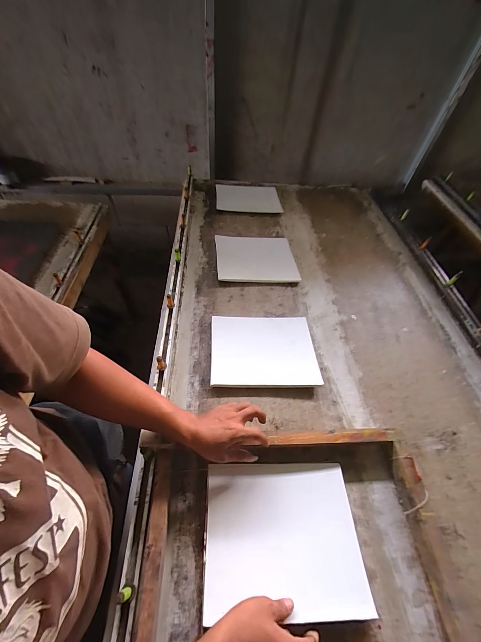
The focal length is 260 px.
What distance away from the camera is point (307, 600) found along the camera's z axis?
0.426m

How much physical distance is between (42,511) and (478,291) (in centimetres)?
194.1

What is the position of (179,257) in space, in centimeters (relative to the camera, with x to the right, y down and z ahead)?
(-19.0, -19.6, 82.2)

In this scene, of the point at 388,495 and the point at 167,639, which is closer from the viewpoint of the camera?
the point at 167,639

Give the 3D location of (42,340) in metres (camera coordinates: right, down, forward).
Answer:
(-0.235, 0.023, 0.313)

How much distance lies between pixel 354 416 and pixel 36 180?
164.9 cm

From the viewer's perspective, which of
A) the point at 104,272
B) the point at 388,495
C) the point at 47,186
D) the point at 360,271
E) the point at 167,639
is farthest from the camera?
the point at 104,272

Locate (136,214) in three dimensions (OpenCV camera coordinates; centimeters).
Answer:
(-57.0, -58.8, 145.6)

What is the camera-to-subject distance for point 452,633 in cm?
39.8

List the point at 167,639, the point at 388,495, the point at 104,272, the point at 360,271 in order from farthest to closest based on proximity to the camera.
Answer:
the point at 104,272 → the point at 360,271 → the point at 388,495 → the point at 167,639

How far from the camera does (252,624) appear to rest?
1.159 feet

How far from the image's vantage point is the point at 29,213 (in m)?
1.031

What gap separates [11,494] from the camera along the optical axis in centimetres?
24.0

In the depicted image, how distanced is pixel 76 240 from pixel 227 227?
54.1cm

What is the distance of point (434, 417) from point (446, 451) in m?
0.074

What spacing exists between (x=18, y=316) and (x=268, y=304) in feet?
1.991

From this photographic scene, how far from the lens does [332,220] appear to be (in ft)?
3.472

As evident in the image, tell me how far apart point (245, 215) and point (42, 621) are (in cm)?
105.7

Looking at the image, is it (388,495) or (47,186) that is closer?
(388,495)

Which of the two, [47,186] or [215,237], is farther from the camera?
[47,186]

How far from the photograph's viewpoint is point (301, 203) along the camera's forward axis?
1102mm

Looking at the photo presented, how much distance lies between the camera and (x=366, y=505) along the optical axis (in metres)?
0.513

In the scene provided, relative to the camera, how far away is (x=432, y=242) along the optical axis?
1244 millimetres
